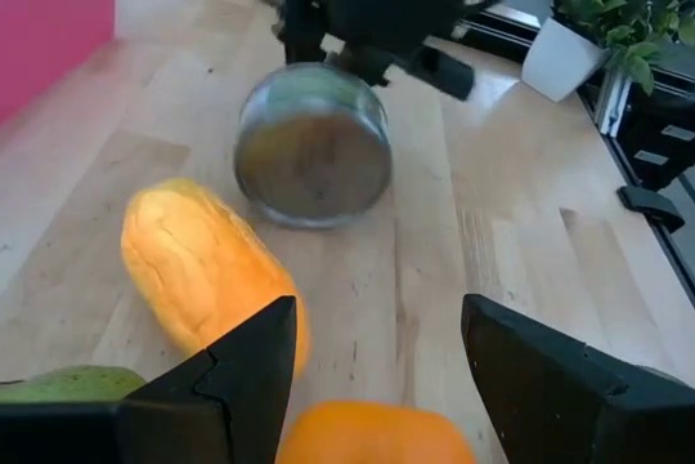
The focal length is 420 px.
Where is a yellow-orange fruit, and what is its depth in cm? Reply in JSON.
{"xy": [203, 279], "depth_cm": 16.2}
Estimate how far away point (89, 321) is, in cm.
18.6
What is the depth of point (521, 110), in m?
0.416
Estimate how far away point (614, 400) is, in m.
0.056
